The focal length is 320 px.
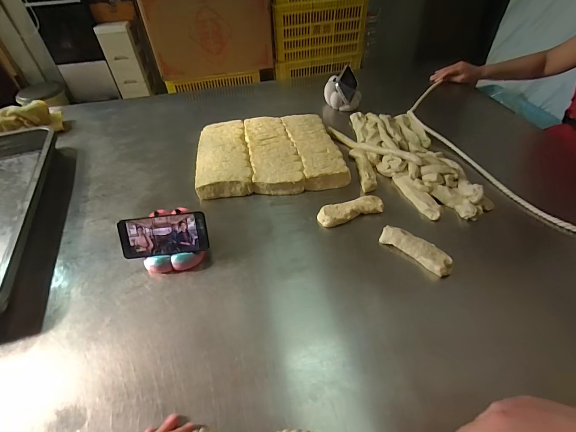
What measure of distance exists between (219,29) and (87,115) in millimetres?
1109

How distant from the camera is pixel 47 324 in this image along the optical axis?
1.792ft

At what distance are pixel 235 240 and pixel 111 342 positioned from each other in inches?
10.74

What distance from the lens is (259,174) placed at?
0.742 meters

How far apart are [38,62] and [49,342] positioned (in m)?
2.500

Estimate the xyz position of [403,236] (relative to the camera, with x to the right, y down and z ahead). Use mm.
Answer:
(225, 40, 616)

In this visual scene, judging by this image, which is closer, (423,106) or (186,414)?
(186,414)

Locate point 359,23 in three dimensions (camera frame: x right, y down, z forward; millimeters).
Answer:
(446, -1199, 1964)

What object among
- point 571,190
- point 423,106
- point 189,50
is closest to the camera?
point 571,190

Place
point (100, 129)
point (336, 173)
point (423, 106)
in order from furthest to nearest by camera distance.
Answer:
1. point (423, 106)
2. point (100, 129)
3. point (336, 173)

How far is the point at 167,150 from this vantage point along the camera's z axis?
906mm

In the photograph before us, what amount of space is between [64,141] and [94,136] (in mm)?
84

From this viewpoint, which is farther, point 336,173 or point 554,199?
point 554,199

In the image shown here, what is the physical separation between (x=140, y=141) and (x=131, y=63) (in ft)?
4.952

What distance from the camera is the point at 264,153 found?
79.1 centimetres

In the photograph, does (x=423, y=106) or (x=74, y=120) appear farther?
(x=423, y=106)

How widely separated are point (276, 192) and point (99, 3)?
2152mm

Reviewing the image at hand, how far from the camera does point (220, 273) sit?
0.601 metres

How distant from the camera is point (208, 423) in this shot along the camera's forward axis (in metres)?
0.426

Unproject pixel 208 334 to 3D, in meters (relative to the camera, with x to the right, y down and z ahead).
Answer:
(-0.131, 0.194, 0.518)

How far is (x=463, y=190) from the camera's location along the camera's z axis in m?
0.695

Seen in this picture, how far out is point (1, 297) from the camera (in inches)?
21.04

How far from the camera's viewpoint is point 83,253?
0.652 meters
